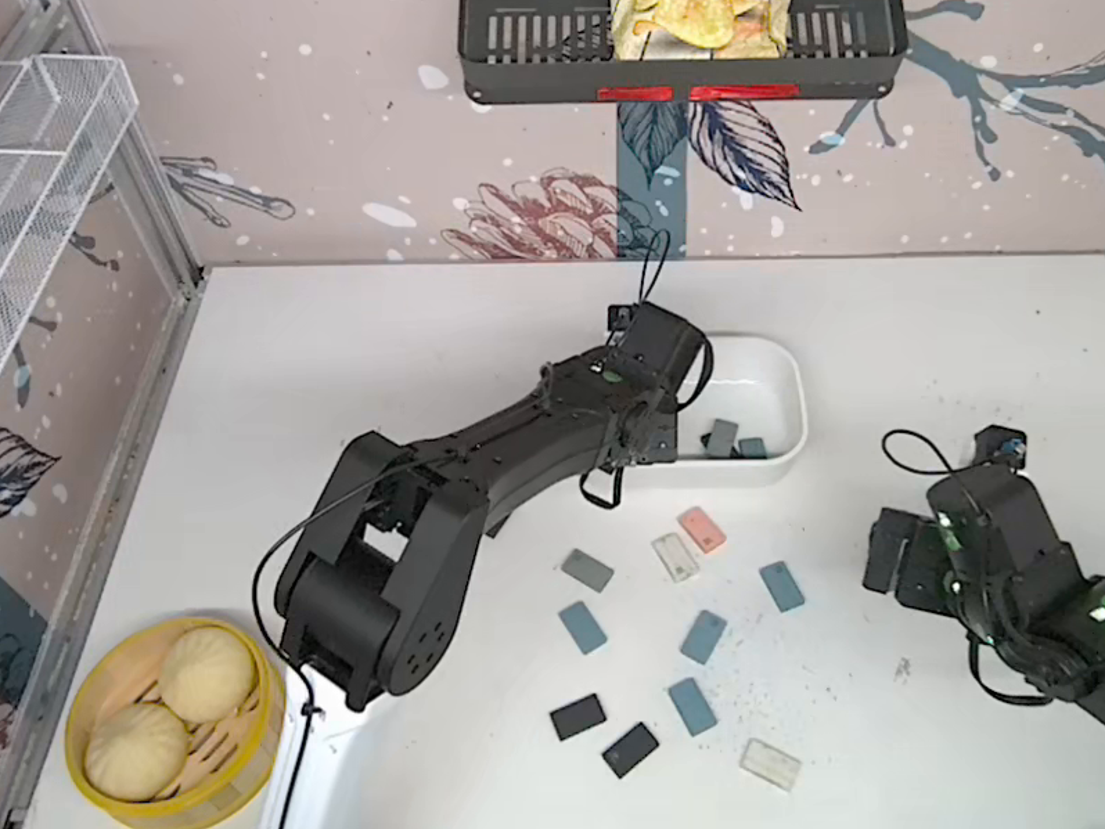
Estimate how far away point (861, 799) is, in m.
0.839
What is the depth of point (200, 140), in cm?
114.6
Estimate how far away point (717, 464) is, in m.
1.048
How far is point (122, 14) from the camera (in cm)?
102.3
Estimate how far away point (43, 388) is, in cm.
100.2
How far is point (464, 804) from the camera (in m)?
0.837
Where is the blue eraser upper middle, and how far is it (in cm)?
(778, 579), 95.8 cm
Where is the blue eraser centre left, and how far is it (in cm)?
(578, 620), 93.7 cm
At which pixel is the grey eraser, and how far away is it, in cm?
(580, 566), 96.2 cm
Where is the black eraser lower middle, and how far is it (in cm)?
(589, 712), 87.8 cm
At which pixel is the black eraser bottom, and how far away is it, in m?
(634, 746), 0.855 m
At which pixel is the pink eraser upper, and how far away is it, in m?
(708, 537), 0.982 m
